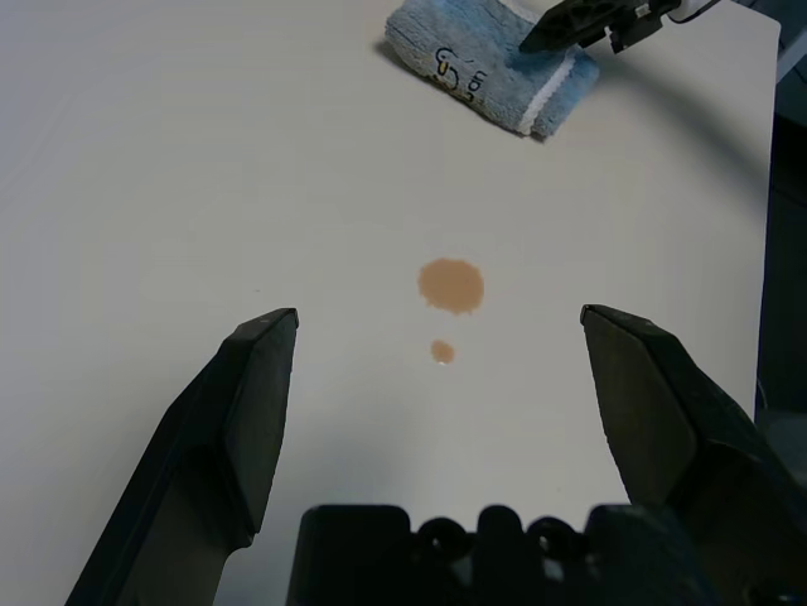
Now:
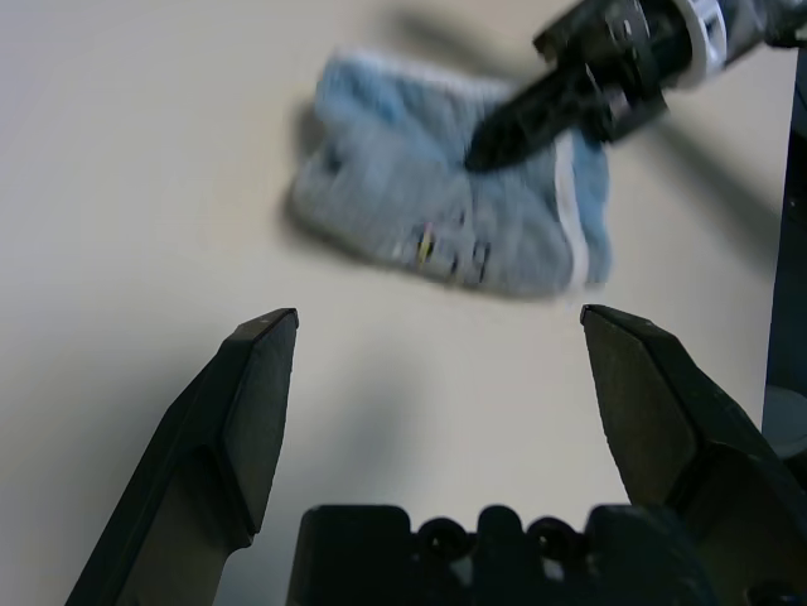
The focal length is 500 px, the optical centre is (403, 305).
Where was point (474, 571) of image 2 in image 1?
on the gripper
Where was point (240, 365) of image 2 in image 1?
on the gripper
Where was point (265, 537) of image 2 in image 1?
hidden
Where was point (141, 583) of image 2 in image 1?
on the gripper
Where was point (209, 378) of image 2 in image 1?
on the gripper
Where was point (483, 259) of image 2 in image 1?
moved
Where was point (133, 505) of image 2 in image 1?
on the gripper
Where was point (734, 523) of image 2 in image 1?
on the gripper
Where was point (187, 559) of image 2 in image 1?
on the gripper
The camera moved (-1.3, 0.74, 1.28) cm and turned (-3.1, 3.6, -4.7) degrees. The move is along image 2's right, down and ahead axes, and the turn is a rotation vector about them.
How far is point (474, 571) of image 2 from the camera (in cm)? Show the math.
In image 1: it moves with the camera, so can't triangulate
Depth ≈ 5.4 cm
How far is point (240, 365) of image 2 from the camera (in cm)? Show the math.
In image 1: it moves with the camera, so can't triangulate
Depth ≈ 9.6 cm
